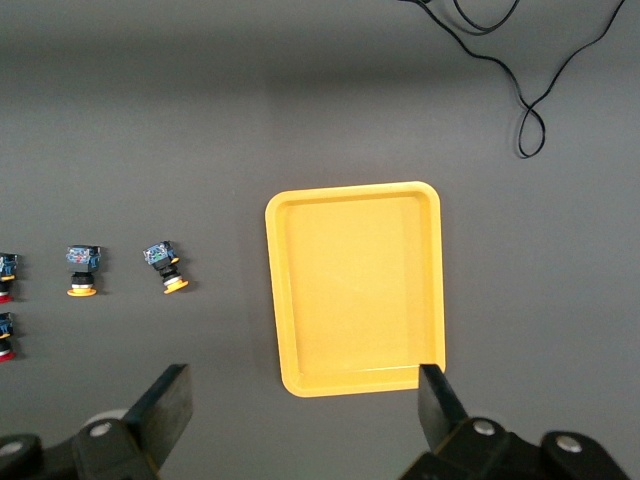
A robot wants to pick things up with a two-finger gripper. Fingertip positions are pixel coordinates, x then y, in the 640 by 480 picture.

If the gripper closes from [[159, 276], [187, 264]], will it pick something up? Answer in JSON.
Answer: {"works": true}

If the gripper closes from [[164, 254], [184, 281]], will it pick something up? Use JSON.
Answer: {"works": false, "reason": "too_narrow"}

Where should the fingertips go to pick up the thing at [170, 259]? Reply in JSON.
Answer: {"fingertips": [[157, 286], [198, 271]]}

